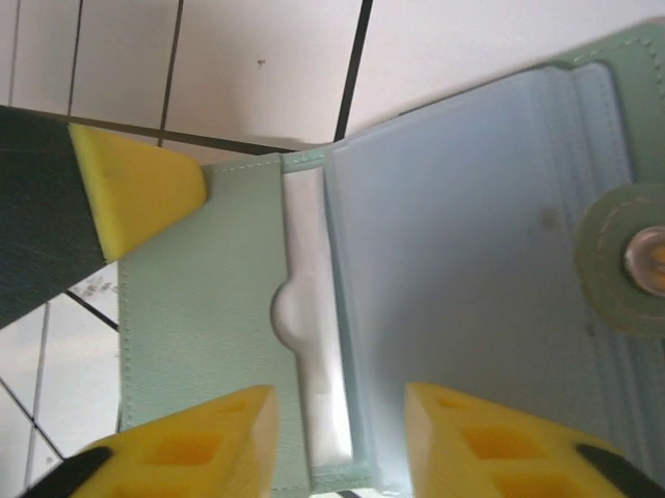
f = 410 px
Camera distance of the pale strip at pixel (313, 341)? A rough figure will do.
13 cm
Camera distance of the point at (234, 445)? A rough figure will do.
6 cm
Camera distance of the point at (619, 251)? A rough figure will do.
8 cm
